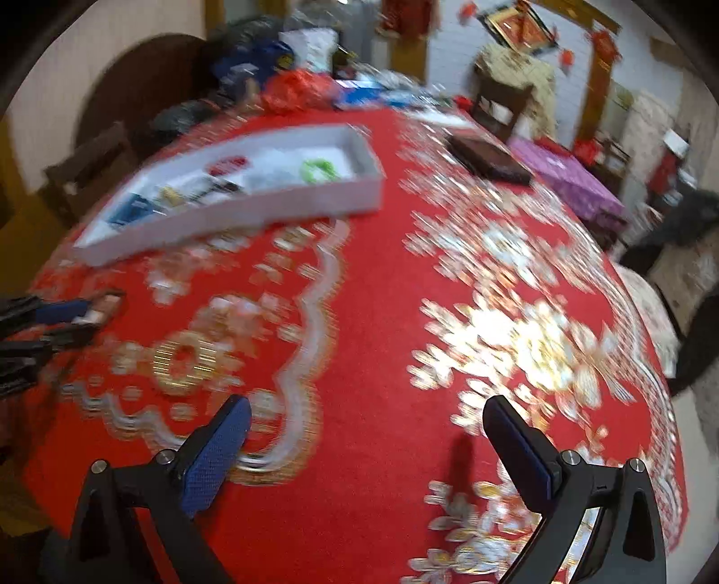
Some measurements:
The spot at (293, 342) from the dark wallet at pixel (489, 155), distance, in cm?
36.7
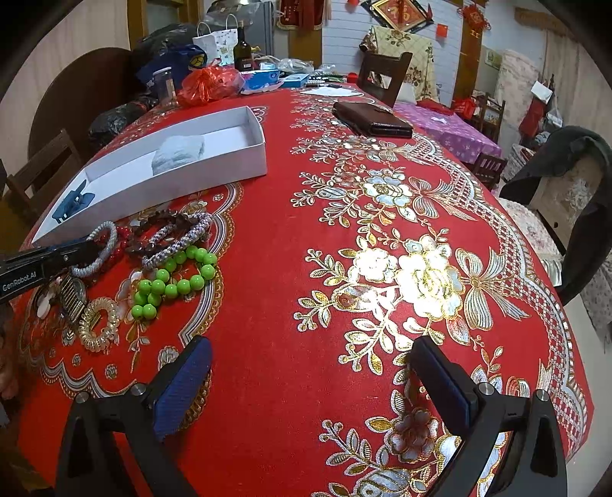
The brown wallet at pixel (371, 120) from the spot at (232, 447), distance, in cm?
38.5
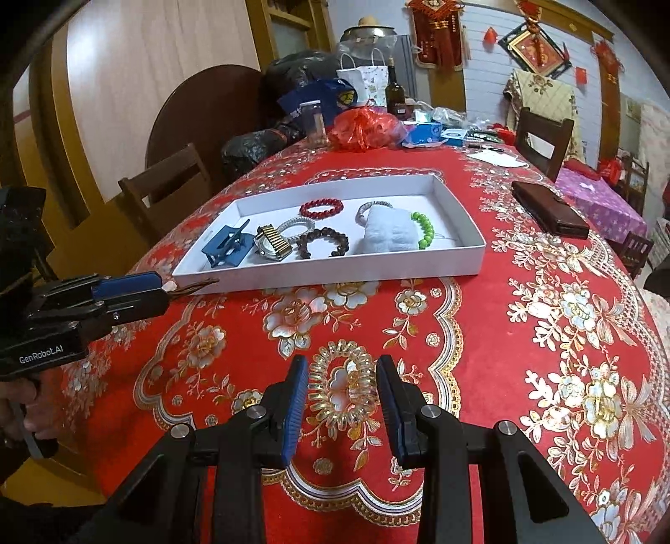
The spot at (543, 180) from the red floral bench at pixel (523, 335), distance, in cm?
50.1
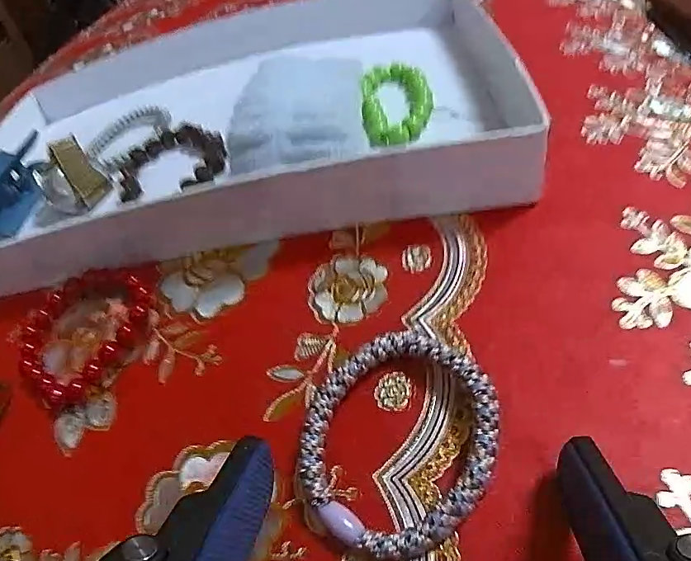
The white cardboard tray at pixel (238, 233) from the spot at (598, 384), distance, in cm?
13.6
